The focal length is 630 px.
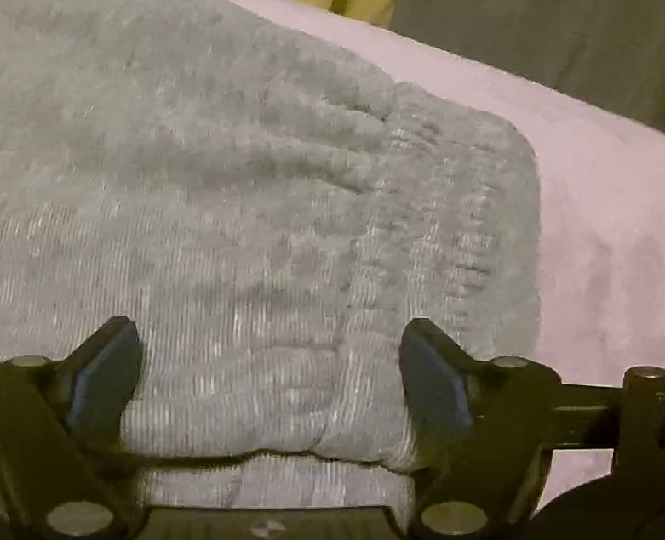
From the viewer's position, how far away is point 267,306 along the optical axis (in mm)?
161

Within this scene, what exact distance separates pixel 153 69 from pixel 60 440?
0.185 m

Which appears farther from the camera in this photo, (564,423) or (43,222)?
(43,222)

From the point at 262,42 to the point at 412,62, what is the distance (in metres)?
0.204

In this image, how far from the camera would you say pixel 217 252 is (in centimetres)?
17.2

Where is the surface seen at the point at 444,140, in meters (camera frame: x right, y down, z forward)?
(0.039, -0.044, 0.211)

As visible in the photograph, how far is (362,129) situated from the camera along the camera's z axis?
20.4 centimetres

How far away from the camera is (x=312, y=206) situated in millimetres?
184

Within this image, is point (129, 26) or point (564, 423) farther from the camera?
point (129, 26)

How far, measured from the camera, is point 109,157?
0.197 metres

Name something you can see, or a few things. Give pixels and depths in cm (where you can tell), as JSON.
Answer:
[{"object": "pants", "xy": [88, 185], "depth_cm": 18.8}, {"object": "gathered elastic waistband", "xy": [455, 220]}]

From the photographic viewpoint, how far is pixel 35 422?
7.5 centimetres

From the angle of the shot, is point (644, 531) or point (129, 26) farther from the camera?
point (129, 26)

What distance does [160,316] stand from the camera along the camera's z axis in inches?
6.22

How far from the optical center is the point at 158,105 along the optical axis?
0.212 m

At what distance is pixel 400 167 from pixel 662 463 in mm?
145

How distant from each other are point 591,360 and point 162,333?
192mm

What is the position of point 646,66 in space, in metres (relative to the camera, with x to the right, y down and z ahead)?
(0.649, -0.387, 1.117)
